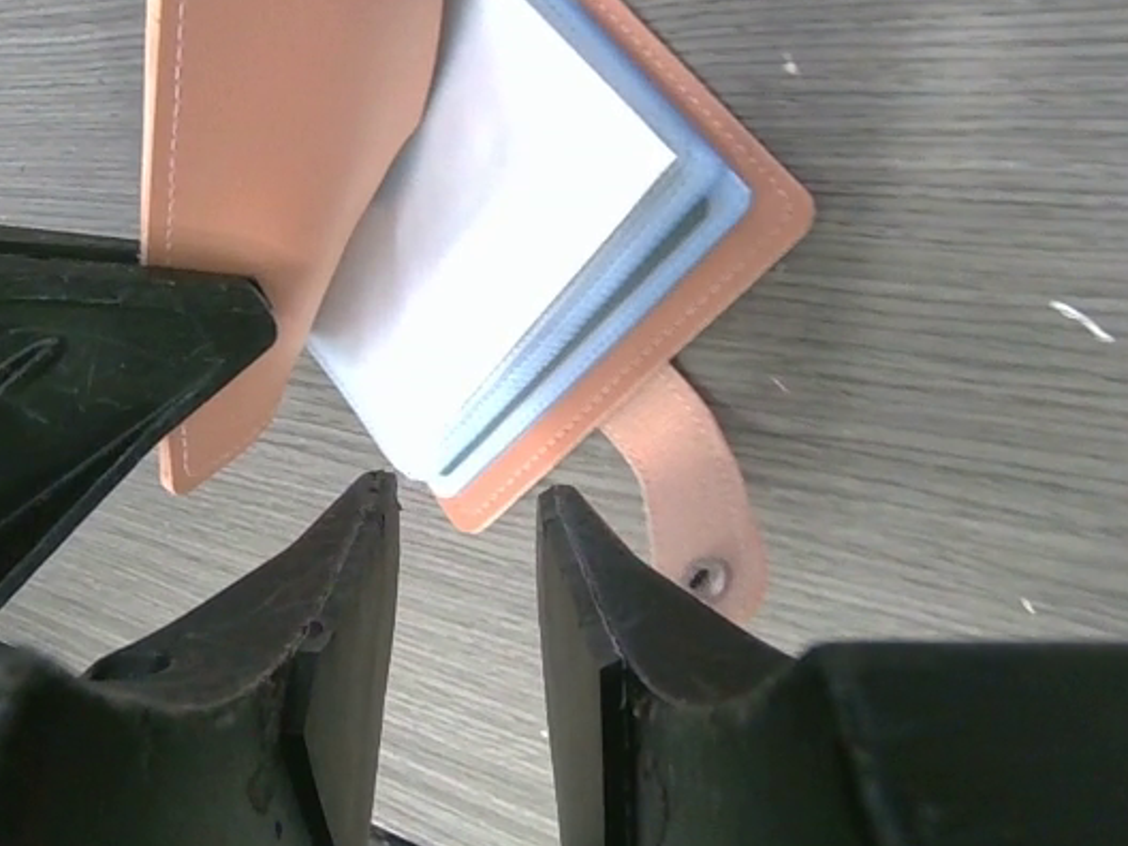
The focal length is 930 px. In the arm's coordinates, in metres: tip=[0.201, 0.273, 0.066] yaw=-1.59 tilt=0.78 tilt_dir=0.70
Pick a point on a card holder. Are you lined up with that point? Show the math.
Card holder: pixel (293, 30)
Spot straight below the gripper: (583, 428)
Gap right in the picture ≈ -0.027 m
Gap up in the picture ≈ 0.071 m
Picture right, in the arm's axes = (cos(yaw), sin(yaw)) = (cos(-1.59), sin(-1.59)) = (-0.019, -1.000)
Picture up, in the arm's axes = (-sin(yaw), cos(yaw)) = (1.000, -0.019)
Move = gap right × picture right + gap up × picture up = -0.027 × (-0.019, -1.000) + 0.071 × (1.000, -0.019) = (0.072, 0.026) m
New position = tip + move = (0.201, 0.273) + (0.072, 0.026) = (0.273, 0.299) m
Length of the move = √(0.072² + 0.026²) = 0.077 m
Lined up (within 0.02 m)? 0.077 ≥ 0.02, so no
